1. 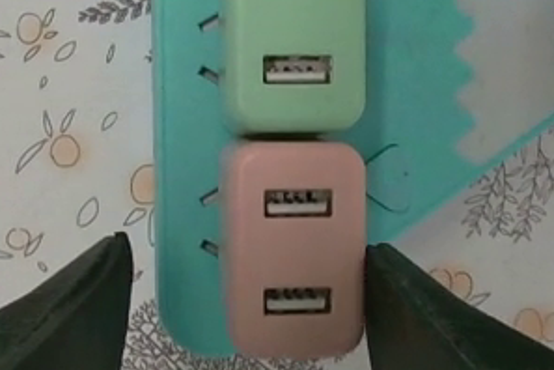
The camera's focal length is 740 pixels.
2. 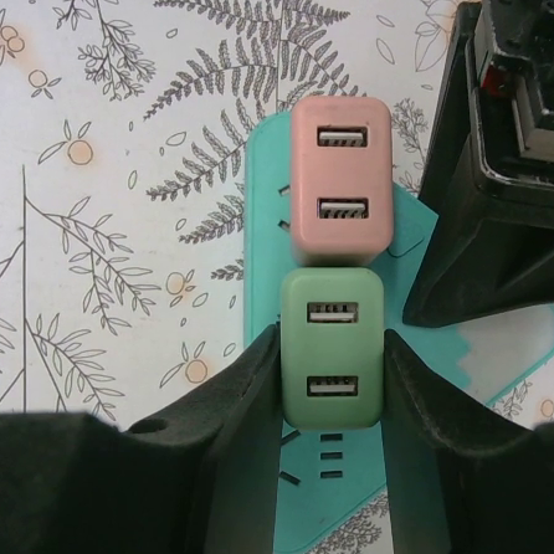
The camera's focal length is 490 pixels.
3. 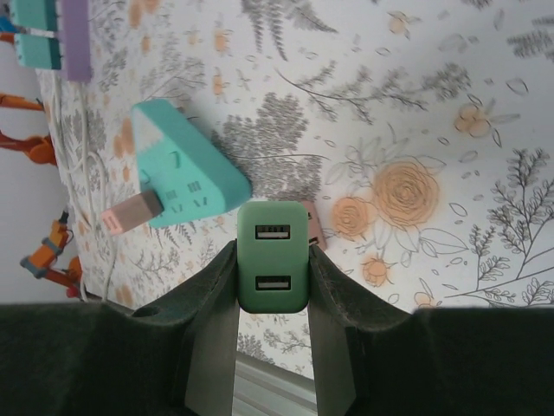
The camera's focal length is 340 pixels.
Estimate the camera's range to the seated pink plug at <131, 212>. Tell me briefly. Roughly 12.3 in.
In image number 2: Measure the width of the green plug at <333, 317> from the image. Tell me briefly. Probably around 1.0 in.
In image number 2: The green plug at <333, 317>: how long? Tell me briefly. Around 1.5 in, longest side.
